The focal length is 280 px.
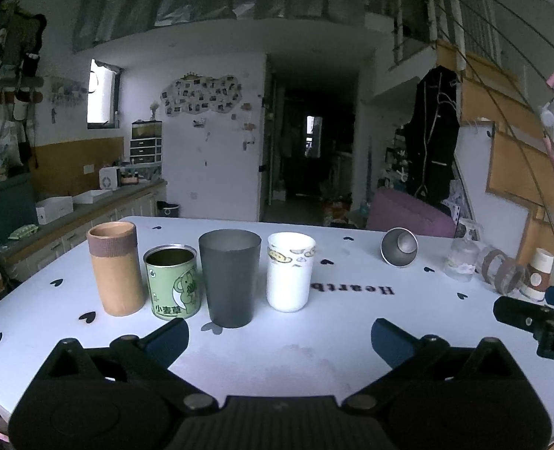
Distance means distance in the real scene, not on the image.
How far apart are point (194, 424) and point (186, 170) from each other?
10.025 feet

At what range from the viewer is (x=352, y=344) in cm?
30.2

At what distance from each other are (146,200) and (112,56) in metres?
1.602

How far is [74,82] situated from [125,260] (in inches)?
101.76

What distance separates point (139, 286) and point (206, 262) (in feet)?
0.401

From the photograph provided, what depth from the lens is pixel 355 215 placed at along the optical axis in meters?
2.836

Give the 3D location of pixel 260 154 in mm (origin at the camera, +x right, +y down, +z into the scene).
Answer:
(-171, -741, 2858)

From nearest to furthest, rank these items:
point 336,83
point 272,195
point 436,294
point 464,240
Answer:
point 436,294
point 464,240
point 336,83
point 272,195

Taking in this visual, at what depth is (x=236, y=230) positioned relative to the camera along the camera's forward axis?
34.9cm

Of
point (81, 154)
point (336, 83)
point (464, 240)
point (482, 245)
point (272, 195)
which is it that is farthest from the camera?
point (272, 195)

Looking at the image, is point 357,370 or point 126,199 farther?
point 126,199

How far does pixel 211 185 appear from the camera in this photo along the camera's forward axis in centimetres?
291.8

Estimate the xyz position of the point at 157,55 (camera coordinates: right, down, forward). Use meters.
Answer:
(-1.221, -1.793, 2.285)

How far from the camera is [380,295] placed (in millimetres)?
414

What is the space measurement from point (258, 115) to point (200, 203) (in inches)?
44.87

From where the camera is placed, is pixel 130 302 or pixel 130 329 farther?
pixel 130 302

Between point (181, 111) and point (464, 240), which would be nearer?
point (464, 240)

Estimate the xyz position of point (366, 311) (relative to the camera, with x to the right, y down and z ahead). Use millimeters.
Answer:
(129, 122, 370)

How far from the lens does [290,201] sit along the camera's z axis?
168.68 inches

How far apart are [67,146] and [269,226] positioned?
2.277 m

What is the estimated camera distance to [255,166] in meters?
2.848

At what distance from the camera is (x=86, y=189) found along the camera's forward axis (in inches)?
86.79

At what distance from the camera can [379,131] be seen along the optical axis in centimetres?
247.2
